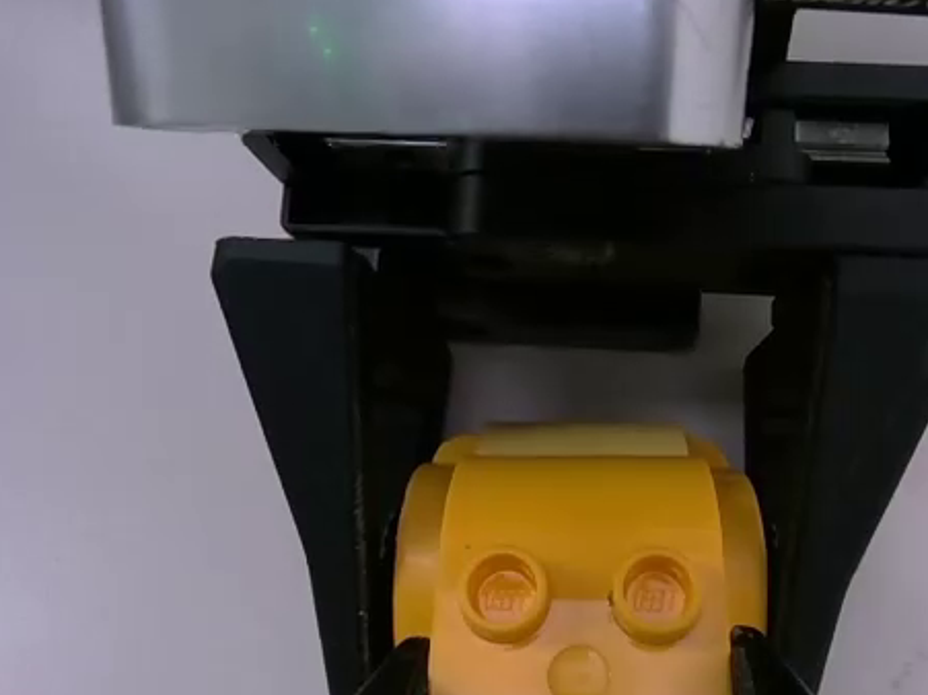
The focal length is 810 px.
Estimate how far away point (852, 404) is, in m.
0.100
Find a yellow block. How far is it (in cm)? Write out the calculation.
Location: (581, 566)
Edges: (433, 648), (727, 648)
Size in the image = 727 - 433 = 294 px
Real size ~ 3.2 cm
Distance = focal length * real size / size in the image = 810 * 3.2 / 294 = 8.8 cm
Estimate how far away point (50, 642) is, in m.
0.144
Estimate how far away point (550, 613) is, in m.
0.089
